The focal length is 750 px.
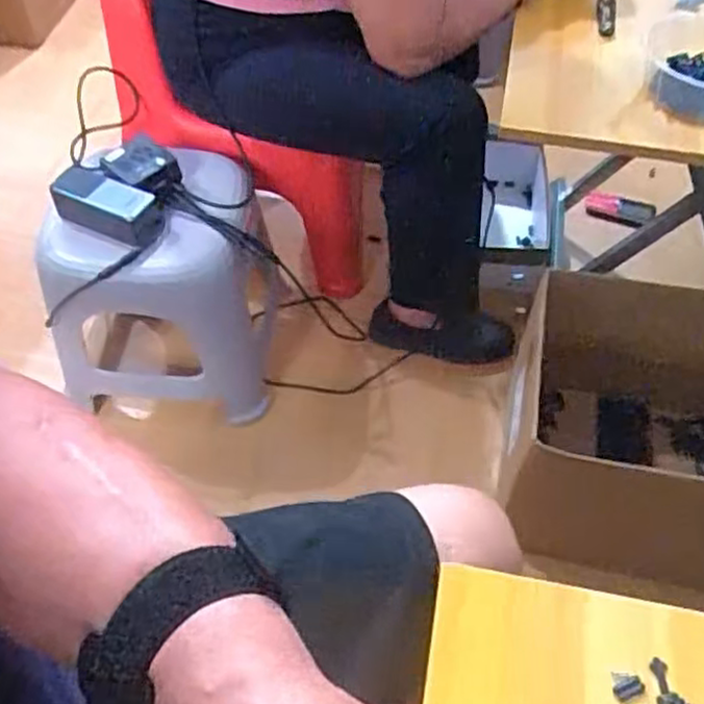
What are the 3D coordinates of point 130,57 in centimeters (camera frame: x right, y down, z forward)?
(-33.5, -44.6, 112.0)

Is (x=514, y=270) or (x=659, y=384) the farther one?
(x=514, y=270)

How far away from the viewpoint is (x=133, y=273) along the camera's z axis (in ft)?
3.17

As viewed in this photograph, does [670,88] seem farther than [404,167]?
No

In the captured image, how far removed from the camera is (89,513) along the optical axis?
0.26 meters

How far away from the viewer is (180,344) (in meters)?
1.31

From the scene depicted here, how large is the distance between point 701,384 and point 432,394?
0.40 meters

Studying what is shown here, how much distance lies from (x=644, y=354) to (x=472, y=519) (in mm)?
627

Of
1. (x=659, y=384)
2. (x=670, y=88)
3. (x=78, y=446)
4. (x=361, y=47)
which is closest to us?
(x=78, y=446)

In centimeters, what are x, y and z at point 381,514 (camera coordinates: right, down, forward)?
(2.1, 11.6, 53.8)

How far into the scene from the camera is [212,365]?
1051mm

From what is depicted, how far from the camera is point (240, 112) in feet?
3.92

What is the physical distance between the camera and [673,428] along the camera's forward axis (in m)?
1.12

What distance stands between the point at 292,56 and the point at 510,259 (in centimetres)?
50.5

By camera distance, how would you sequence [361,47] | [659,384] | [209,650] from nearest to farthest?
[209,650]
[361,47]
[659,384]

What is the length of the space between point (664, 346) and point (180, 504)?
36.95 inches

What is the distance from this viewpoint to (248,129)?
47.52 inches

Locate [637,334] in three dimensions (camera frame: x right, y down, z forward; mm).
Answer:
(408, -25, 1058)

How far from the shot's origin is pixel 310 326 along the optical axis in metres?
1.23

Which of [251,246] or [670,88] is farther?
[251,246]

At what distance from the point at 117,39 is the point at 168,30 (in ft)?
0.25

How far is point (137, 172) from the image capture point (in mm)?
1011

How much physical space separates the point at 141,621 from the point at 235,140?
0.98 metres
